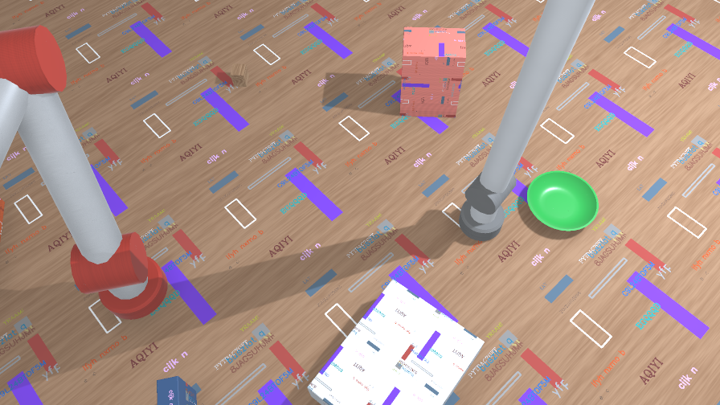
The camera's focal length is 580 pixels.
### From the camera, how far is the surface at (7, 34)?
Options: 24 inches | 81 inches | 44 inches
24 inches

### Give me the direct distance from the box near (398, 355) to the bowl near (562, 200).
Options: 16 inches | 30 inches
16 inches

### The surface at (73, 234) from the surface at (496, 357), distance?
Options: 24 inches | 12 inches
24 inches

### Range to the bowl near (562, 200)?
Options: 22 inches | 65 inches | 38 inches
38 inches

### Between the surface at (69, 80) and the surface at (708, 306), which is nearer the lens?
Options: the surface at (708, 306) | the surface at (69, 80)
the surface at (708, 306)

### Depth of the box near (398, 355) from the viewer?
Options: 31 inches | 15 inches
31 inches

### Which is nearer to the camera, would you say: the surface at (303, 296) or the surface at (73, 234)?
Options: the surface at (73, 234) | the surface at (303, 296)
the surface at (73, 234)

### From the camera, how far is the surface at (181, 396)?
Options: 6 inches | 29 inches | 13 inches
29 inches

